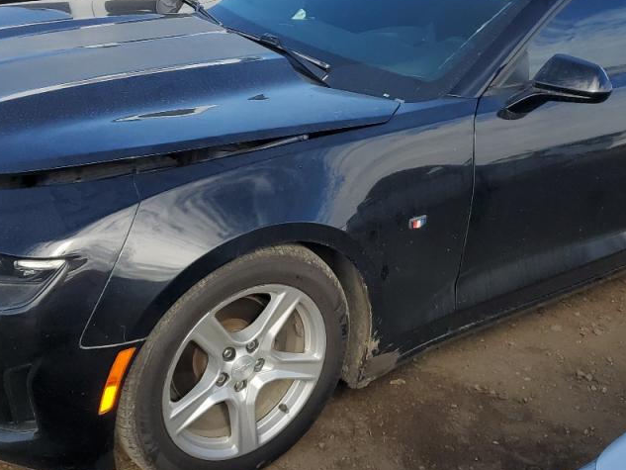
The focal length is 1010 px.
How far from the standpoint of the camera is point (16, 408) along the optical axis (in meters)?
2.60

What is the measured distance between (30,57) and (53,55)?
0.25 ft

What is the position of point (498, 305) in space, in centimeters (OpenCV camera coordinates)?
(64, 24, 349)

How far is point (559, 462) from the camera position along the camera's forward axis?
3306 mm

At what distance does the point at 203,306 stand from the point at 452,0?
1.54m

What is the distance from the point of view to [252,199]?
272 cm

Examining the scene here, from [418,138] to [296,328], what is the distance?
69cm

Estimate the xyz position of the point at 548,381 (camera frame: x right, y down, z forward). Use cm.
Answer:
(86, 54, 374)

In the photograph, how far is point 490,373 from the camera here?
374cm

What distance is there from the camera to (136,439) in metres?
2.74

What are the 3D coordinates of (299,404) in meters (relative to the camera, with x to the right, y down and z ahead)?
(-0.04, 0.51, 3.08)

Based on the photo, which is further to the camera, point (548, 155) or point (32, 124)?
point (548, 155)

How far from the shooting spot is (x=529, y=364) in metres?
3.83

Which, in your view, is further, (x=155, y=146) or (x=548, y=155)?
(x=548, y=155)

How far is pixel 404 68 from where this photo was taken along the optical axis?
11.0ft

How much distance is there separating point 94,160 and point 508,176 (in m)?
1.37

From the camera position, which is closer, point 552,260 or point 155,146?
point 155,146

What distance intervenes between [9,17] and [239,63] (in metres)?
1.11

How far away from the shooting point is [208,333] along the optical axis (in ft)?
9.21

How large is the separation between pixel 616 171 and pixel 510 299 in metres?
0.61

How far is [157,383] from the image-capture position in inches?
106
